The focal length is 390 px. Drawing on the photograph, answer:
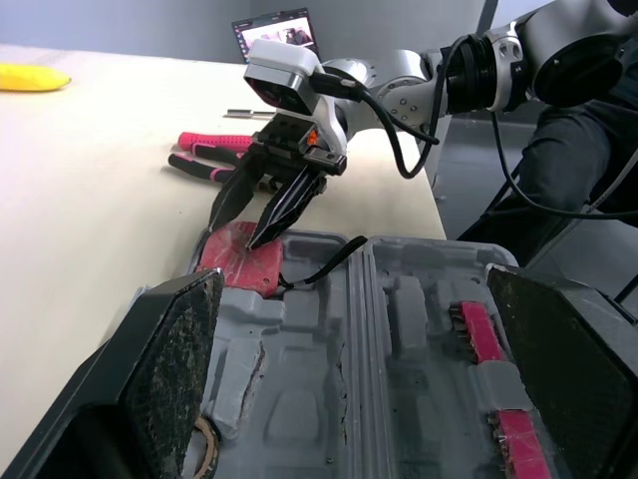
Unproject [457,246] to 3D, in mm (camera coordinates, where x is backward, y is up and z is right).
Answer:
(-307, -2, 100)

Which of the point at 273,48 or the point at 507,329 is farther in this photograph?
the point at 273,48

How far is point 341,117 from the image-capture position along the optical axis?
31.8 centimetres

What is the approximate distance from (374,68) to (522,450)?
284mm

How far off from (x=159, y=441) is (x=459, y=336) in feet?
0.729

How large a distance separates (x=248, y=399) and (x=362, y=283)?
108 millimetres

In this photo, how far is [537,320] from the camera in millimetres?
82

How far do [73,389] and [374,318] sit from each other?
0.206 m

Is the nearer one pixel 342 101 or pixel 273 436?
pixel 273 436

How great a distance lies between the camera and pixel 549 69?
0.943 feet

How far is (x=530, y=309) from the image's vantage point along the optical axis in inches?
3.34

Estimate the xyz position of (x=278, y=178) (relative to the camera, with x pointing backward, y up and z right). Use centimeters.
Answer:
(-31.0, 5.1, -3.7)

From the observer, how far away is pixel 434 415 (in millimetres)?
215

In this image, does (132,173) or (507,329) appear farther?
(132,173)

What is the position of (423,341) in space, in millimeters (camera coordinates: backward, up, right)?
(-248, -61, 60)

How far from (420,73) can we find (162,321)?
12.24 inches

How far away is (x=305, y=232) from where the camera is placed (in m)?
0.311

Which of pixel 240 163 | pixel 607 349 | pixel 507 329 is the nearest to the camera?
pixel 607 349

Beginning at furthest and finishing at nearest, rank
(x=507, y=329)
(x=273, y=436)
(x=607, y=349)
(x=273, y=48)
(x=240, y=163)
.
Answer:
1. (x=240, y=163)
2. (x=273, y=48)
3. (x=273, y=436)
4. (x=507, y=329)
5. (x=607, y=349)

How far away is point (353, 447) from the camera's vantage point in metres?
0.193

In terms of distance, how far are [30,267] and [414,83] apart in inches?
12.41

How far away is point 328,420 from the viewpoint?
20.4 cm

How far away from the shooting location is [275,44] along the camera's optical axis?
9.49 inches
